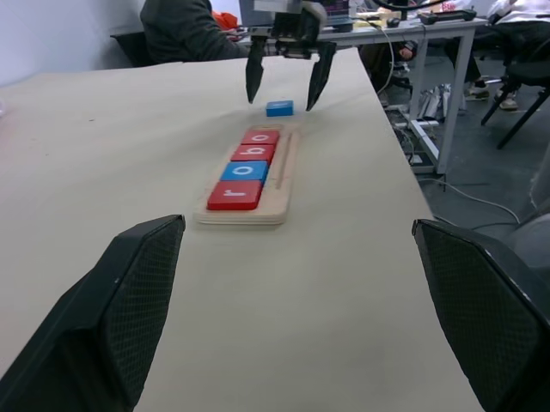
* **the surface at <281, 164> distance from lens:** 24.9 cm.
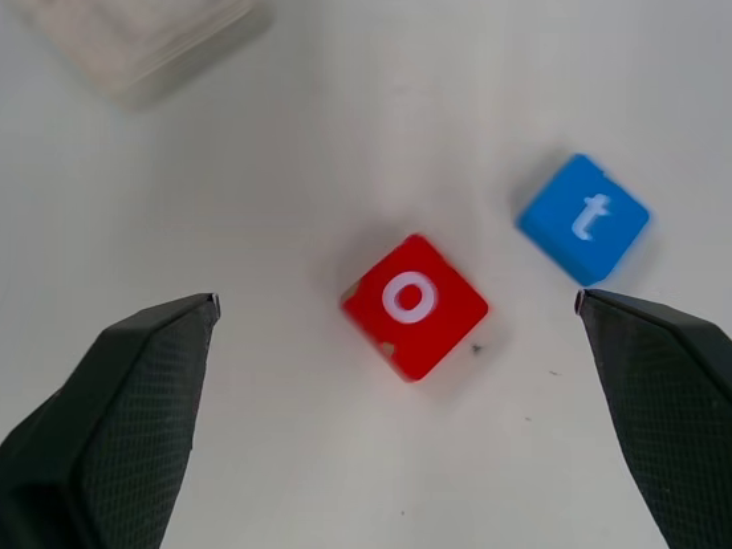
* **the surface at <430, 417> distance from lens:** 16.9 cm.
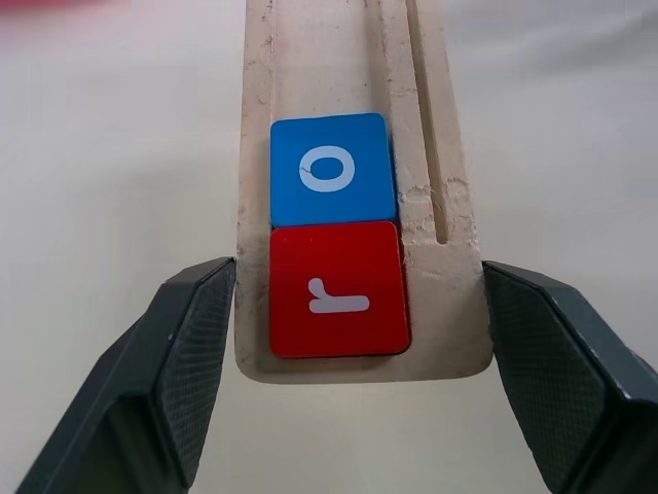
* **the surface at <317, 374> distance from lens:** 9.3 cm.
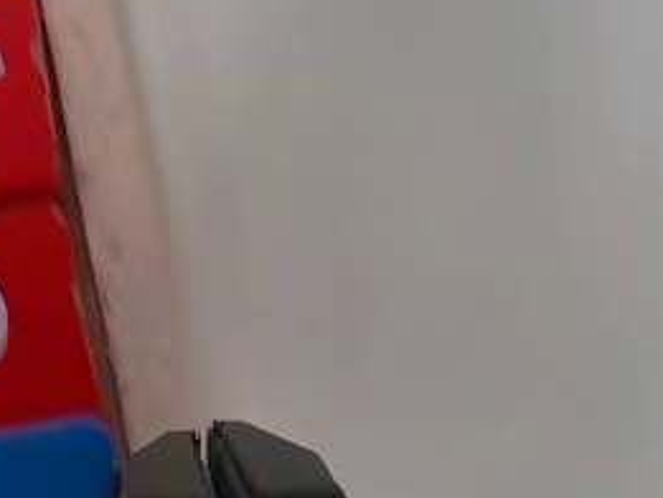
* **the surface at <135, 326> distance from lens:** 11.5 cm.
